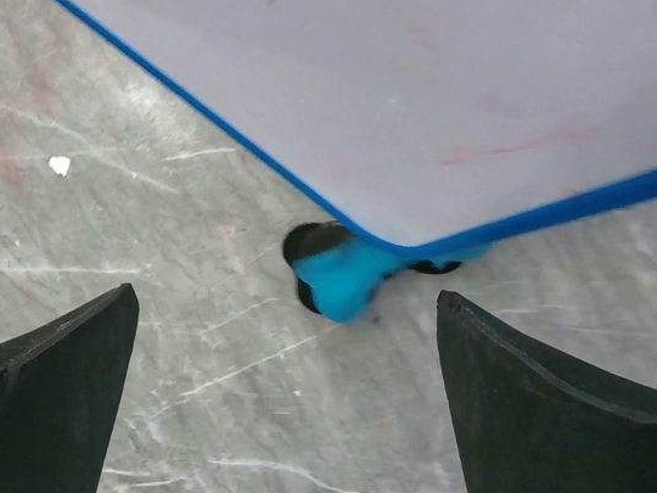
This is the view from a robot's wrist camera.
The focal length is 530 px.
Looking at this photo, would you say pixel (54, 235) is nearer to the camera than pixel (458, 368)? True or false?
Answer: False
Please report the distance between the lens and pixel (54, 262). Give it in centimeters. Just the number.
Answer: 23.5
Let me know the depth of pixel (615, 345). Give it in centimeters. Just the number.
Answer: 21.5
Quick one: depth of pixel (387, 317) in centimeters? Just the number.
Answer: 22.3
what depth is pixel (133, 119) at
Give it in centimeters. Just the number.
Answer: 22.0
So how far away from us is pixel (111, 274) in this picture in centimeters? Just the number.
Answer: 23.3
